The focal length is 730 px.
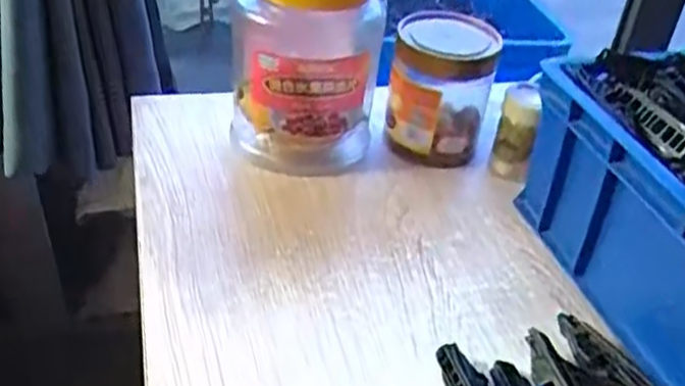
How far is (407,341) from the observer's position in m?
0.47

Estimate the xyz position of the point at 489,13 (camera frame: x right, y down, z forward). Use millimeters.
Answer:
(297, -361, 1474)

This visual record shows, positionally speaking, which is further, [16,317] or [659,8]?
[16,317]

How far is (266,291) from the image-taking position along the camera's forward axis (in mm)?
496

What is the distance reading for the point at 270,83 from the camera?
54.9 centimetres

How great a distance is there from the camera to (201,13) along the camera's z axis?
114.0 cm

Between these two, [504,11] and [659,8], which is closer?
[659,8]

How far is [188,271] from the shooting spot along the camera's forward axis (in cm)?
50.1

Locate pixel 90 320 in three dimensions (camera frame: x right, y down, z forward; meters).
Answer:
(-0.501, 0.252, 1.450)

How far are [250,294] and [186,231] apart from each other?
0.07 m

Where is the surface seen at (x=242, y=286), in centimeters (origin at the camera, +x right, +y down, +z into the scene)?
(-6.9, 6.4, 49.9)

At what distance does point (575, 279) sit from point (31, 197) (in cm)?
97.5

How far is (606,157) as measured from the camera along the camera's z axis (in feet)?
1.50

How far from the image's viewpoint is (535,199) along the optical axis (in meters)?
0.56

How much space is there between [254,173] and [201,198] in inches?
2.13

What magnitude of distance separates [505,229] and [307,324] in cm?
18.3

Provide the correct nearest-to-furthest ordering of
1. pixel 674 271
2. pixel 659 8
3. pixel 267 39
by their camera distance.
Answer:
pixel 674 271
pixel 267 39
pixel 659 8

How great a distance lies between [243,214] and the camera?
0.55 m

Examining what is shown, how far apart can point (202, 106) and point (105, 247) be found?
756 mm

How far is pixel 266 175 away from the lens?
1.945ft

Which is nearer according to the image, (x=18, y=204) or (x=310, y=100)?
(x=310, y=100)

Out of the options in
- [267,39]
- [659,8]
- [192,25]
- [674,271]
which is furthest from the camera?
[192,25]

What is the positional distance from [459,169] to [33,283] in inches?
39.96
